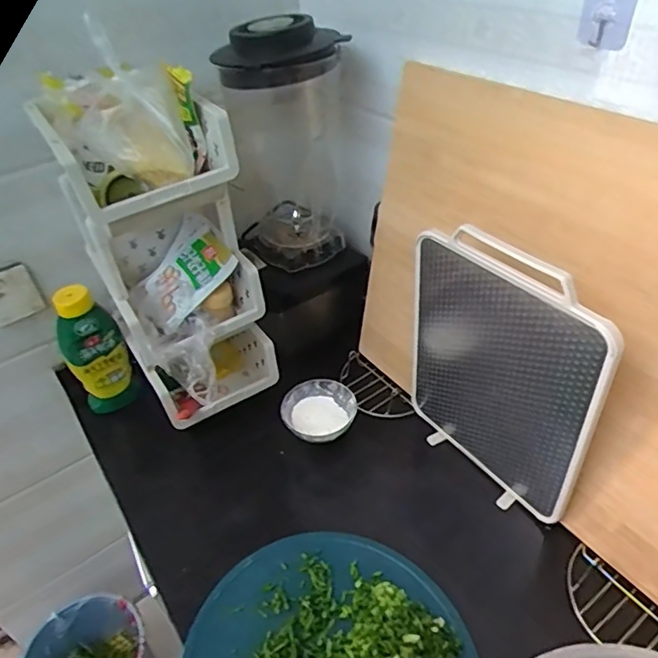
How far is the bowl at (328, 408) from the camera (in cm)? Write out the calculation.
Opposite edges: (279, 410), (357, 410)
Actual span ~ 12.9 cm
Span in the image = 357 - 279 = 78 px
Focal length ~ 550 px
Distance from the camera = focal length * actual span / span in the image = 550 * 12.9 / 78 = 91.0 cm
